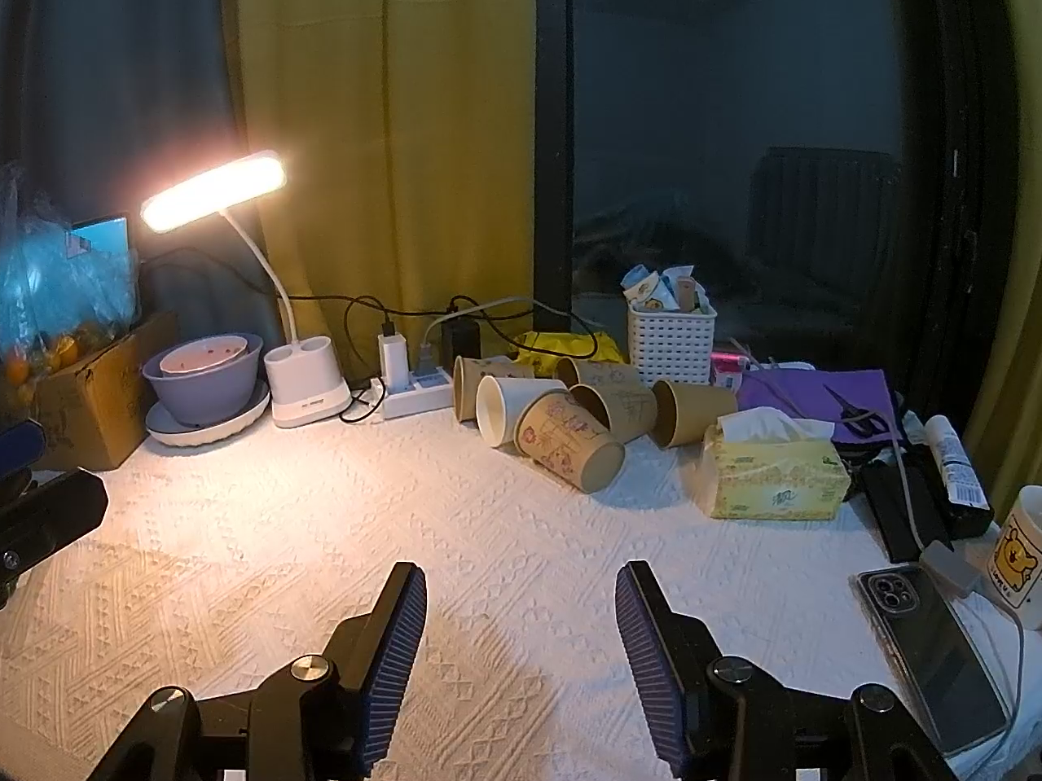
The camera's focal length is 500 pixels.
How long is the brown paper cup at column 560, row 436 please, in m? Answer: 0.099
How wide do my fingers need to spread to hold the brown paper cup at column 560, row 436, in m? Answer: 0.060
Not the pixel distance, the real one: how far is the brown paper cup at column 560, row 436 from the white cup at column 502, row 396, in m? Answer: 0.081
